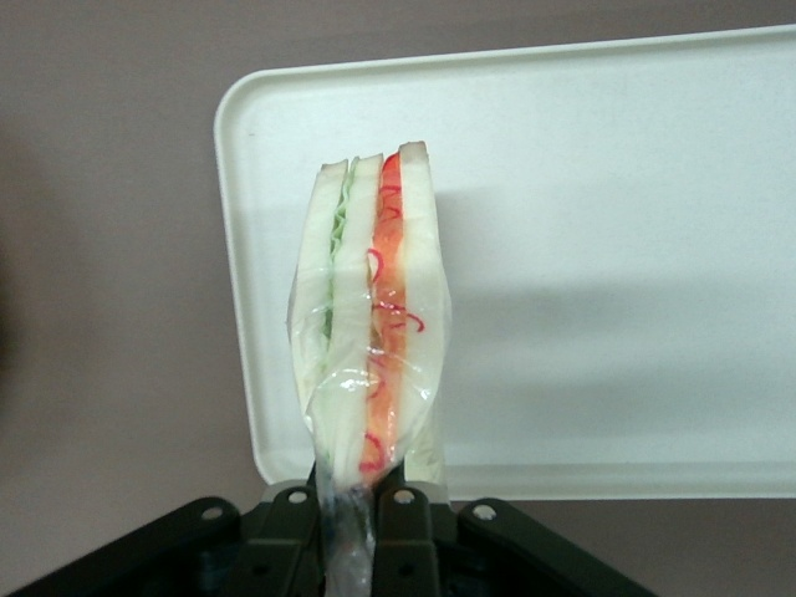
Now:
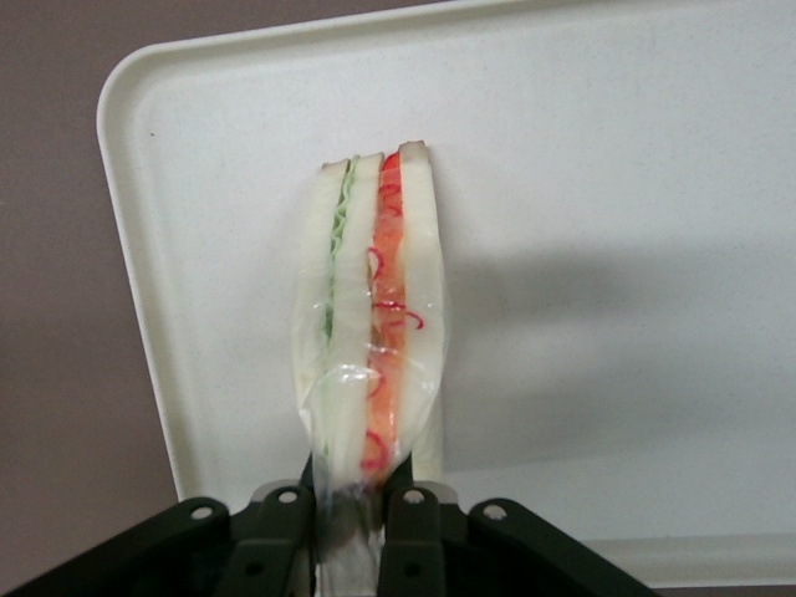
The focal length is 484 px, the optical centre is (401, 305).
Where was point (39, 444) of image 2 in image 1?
[139, 371]
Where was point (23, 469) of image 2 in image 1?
[124, 391]
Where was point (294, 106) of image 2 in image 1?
[361, 119]
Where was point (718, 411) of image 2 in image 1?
[668, 364]
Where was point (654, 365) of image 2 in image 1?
[621, 326]
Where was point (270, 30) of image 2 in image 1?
[348, 64]
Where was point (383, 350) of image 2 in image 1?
moved
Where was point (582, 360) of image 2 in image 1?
[566, 320]
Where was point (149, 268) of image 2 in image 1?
[241, 234]
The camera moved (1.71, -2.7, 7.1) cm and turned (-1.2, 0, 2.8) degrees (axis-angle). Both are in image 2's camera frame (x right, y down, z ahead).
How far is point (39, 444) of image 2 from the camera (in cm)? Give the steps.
In image 1: (139, 371)
Lens distortion: small
Without the rotation = (139, 371) rotated by (1.2, 0, -2.8) degrees = (143, 373)
Disparity in x = 143 - 39 = 104 px
Pixels from centre = 143 - 401 = -258 px
Depth = (focal length * move right - pixels from centre * move ahead) / disparity = (484 * 1.71 - (-258) * 7.1) / 104 = (827.64 - (-1831.8)) / 104 = 2659.44 / 104 = 25.6 cm
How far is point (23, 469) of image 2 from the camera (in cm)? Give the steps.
In image 1: (124, 391)
Lens distortion: small
Without the rotation = (124, 391) rotated by (1.2, 0, -2.8) degrees = (129, 394)
Disparity in x = 129 - 23 = 106 px
Pixels from centre = 129 - 401 = -272 px
Depth = (focal length * move right - pixels from centre * move ahead) / disparity = (484 * 1.71 - (-272) * 7.1) / 106 = (827.64 - (-1931.2)) / 106 = 2758.84 / 106 = 26.0 cm
